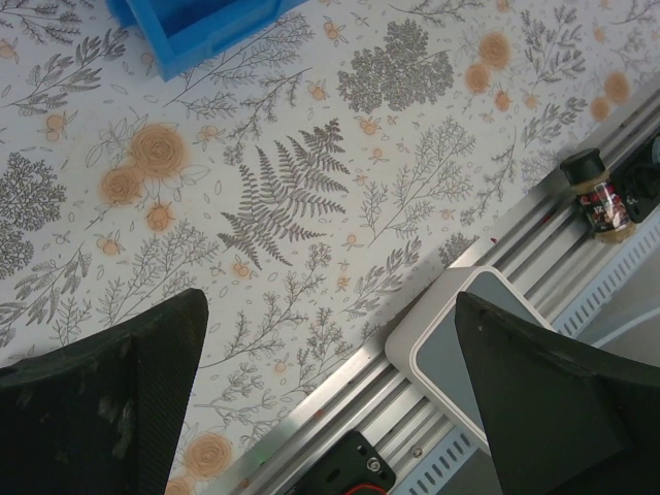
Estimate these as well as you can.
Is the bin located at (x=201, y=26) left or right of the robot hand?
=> left
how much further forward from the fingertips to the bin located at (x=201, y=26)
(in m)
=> 0.233
